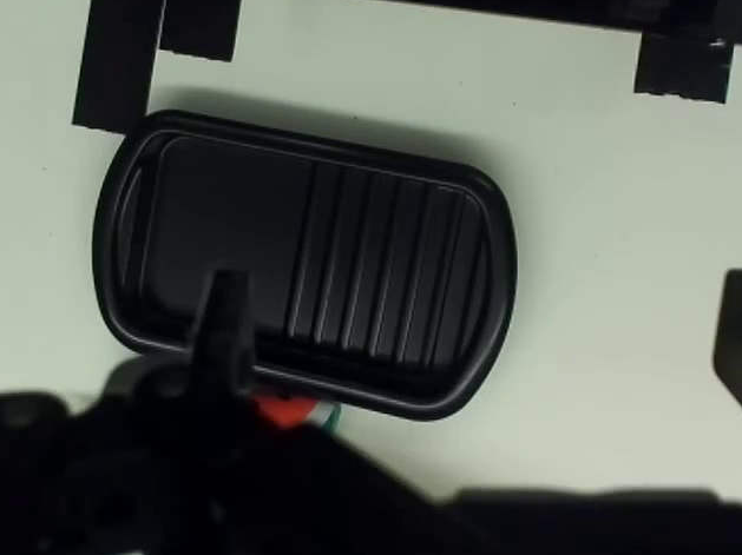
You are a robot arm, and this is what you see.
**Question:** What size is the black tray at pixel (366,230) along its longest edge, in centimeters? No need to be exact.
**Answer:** 26 cm.

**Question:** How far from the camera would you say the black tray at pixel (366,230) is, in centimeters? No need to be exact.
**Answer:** 53 cm.

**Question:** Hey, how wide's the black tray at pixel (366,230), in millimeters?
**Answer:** 151 mm.

